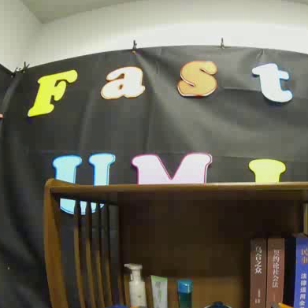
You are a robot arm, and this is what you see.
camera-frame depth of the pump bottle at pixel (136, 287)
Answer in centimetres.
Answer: Somewhere near 56.9cm.
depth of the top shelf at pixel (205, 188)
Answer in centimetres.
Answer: Somewhere near 38.4cm.
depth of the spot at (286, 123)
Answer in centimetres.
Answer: Somewhere near 111.5cm.
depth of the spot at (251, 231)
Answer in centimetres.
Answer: Somewhere near 63.6cm.
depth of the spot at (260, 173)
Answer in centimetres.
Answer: Somewhere near 102.8cm.
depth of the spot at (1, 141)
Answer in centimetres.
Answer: Somewhere near 126.8cm.
